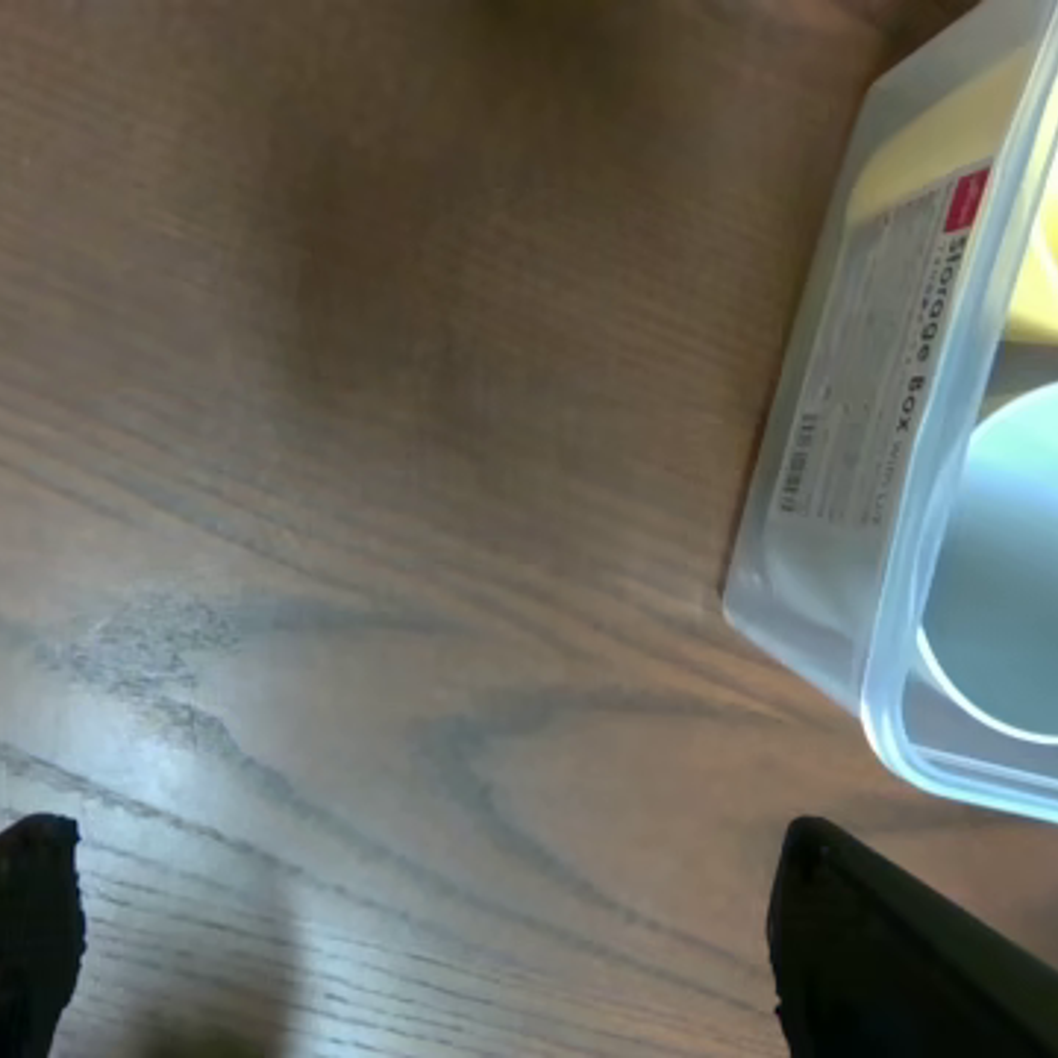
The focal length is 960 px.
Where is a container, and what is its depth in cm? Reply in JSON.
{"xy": [859, 545], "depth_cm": 20.3}
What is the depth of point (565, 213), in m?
0.263
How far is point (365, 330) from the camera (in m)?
0.261
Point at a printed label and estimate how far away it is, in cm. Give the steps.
Location: (906, 248)
Opposite edges: (827, 522), (921, 194)
Apparent size = √((921 - 827)² + (522 - 194)²) = 341 px
Physical size ≈ 7.6 cm
Depth = focal length · physical size / apparent size = 960 · 7.6 / 341 = 21.4 cm
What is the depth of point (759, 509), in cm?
26.8
